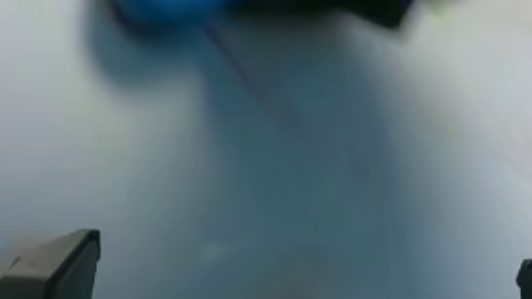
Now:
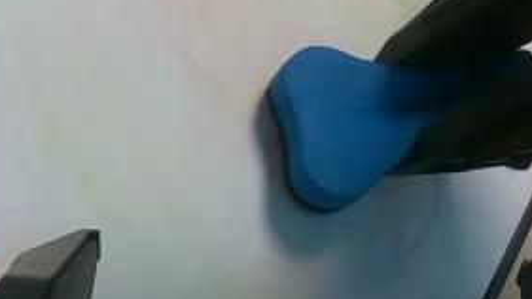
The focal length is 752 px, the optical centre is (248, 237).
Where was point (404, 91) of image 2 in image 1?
moved
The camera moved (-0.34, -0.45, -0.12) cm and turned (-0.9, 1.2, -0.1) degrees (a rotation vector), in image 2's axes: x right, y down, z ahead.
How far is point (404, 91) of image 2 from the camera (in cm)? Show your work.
In image 1: it moved, so can't triangulate
Depth ≈ 20.2 cm
